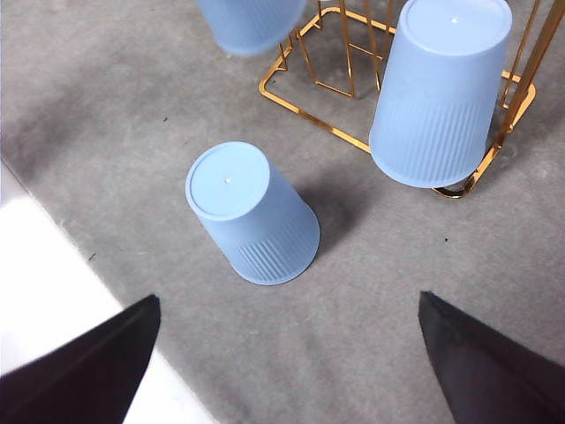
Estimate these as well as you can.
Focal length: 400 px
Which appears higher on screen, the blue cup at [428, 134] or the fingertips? The blue cup at [428, 134]
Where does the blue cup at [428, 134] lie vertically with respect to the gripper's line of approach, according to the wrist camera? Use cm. Up by 2.7 cm
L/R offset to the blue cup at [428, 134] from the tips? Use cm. Right by 8.5 cm
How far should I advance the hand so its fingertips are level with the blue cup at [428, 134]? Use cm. 14.1 cm
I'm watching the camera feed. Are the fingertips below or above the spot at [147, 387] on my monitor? Above
